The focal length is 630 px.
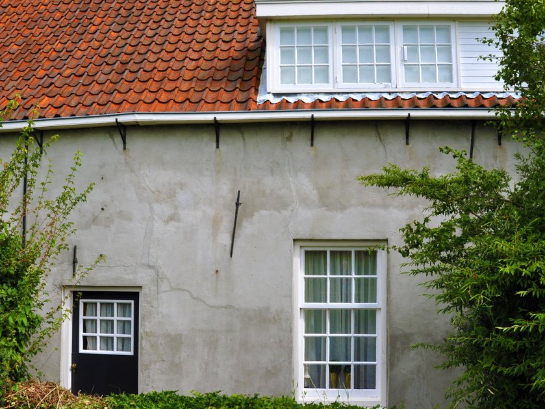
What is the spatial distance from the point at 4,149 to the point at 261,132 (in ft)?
12.4

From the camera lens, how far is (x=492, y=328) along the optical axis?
5711 millimetres

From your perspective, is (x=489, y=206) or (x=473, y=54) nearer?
(x=489, y=206)

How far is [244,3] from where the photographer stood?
1078cm

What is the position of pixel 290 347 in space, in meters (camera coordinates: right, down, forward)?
(0.23, 1.90, 8.39)

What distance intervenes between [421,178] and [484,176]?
655 mm

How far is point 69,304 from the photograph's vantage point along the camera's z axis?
8981 mm

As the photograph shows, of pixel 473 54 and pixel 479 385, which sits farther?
pixel 473 54

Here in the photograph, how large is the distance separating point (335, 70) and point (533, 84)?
9.88ft

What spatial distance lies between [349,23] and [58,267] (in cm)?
538

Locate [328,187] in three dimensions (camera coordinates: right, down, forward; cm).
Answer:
(76, -23, 853)

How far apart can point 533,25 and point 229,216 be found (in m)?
4.43

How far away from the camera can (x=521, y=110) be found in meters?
6.89

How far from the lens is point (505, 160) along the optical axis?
27.4 feet

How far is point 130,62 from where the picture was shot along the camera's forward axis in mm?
9736

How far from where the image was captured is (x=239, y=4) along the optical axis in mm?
10787

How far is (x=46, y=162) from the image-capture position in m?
9.07

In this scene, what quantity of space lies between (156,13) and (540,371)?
27.7ft

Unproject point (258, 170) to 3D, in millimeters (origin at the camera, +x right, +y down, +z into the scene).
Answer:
(-196, -472, 8645)

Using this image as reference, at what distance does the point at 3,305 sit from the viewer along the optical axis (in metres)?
6.85

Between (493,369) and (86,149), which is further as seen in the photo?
(86,149)
